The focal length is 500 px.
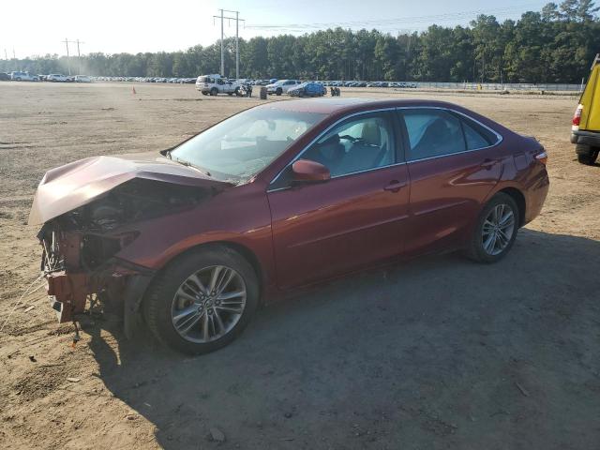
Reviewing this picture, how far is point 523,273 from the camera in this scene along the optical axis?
4926 mm

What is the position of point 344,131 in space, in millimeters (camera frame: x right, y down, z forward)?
(369, -772, 4117)

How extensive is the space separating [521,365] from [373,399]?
113 cm

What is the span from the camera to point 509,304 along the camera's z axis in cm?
426

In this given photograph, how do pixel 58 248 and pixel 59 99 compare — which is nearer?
pixel 58 248

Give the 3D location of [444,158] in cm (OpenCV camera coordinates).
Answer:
(134, -61, 459)

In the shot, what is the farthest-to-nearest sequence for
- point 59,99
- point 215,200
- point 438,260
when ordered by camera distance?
point 59,99
point 438,260
point 215,200

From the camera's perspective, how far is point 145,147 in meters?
12.7

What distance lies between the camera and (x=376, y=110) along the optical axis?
4.31m

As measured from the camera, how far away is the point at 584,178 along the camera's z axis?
934cm

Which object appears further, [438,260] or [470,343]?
[438,260]

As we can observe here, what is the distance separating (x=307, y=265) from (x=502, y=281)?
208 centimetres

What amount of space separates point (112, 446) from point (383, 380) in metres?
1.64

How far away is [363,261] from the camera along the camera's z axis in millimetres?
4137

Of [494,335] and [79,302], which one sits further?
[494,335]

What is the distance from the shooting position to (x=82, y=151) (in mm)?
12039

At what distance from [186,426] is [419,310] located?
216 centimetres

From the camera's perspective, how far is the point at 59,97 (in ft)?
128

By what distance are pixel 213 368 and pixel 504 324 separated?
228 centimetres

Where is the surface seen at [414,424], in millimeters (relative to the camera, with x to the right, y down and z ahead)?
(645, 1120, 2795)

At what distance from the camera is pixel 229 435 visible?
8.87 ft

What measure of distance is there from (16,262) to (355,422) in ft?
12.9

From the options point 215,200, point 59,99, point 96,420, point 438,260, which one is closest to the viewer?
point 96,420
